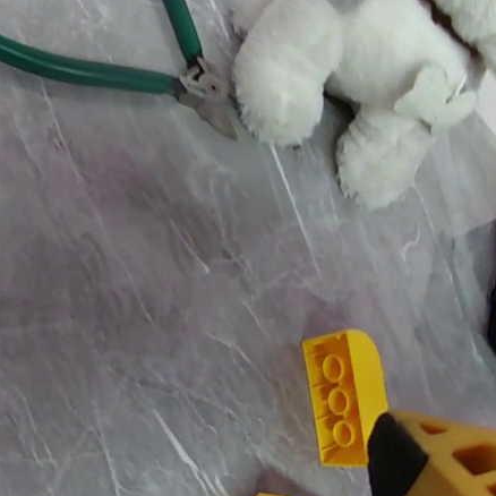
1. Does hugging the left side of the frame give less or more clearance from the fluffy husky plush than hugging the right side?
More
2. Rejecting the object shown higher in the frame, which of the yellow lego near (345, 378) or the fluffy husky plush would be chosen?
The yellow lego
